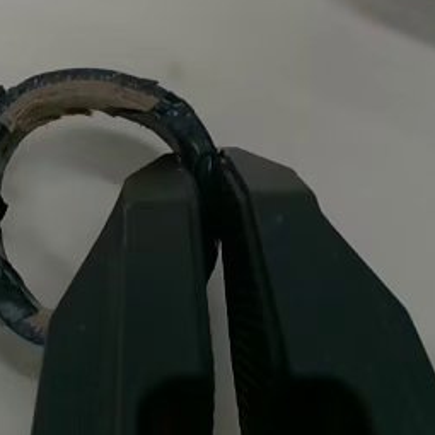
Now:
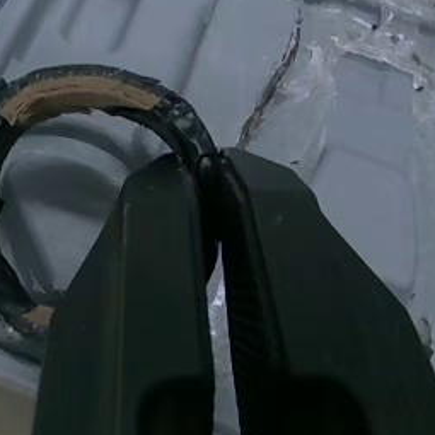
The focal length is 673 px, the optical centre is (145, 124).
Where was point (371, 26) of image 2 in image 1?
out of view
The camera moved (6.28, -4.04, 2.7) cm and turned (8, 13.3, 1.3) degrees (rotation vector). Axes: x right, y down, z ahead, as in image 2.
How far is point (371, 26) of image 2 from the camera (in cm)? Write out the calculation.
Same point in image 1: out of view, so can't triangulate
Estimated depth ≈ 15.2 cm
